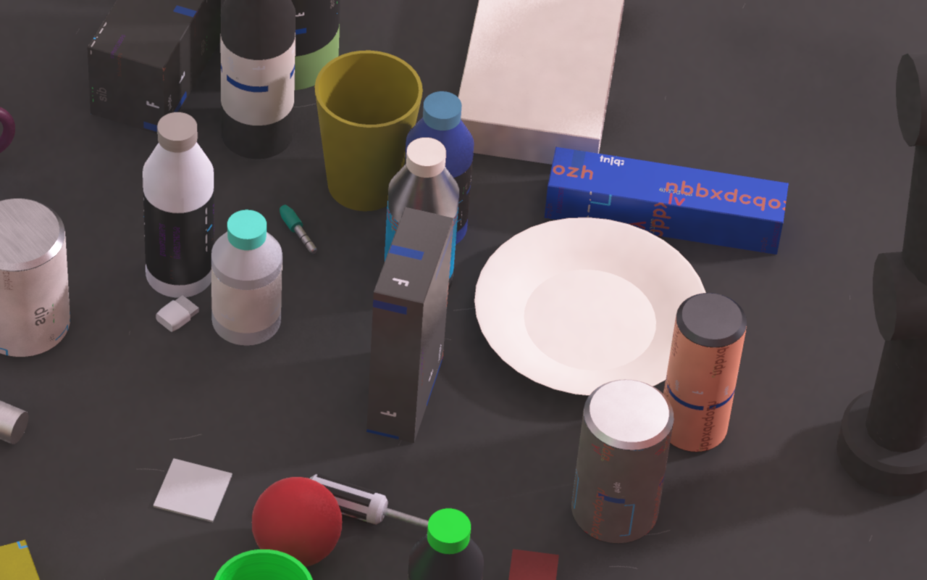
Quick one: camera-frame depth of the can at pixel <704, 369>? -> I'd estimate 2.41 metres.
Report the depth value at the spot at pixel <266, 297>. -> Somewhere near 2.50 metres.
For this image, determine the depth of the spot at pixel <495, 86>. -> It's 2.68 metres away.
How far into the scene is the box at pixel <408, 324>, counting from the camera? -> It's roughly 2.37 metres from the lens.
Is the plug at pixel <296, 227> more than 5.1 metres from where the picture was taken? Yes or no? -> no
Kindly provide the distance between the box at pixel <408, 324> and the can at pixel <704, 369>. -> 0.22 metres
